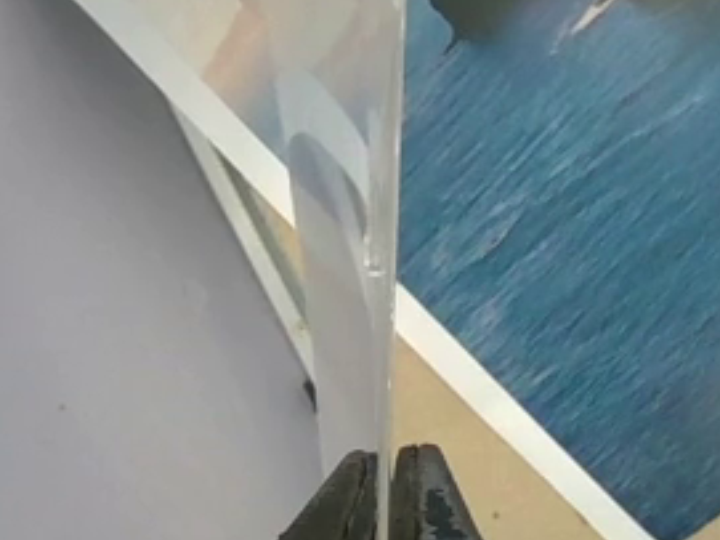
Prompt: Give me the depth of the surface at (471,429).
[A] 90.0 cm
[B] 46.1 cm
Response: [B]

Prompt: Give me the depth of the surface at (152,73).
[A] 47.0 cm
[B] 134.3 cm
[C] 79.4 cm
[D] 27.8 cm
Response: [A]

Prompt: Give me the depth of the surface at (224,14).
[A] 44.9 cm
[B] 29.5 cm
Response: [A]

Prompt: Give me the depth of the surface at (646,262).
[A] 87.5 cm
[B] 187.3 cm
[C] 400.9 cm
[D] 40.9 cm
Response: [D]

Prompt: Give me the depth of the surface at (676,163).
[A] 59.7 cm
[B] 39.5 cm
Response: [B]

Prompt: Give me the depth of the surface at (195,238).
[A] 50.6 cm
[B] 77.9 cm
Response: [A]

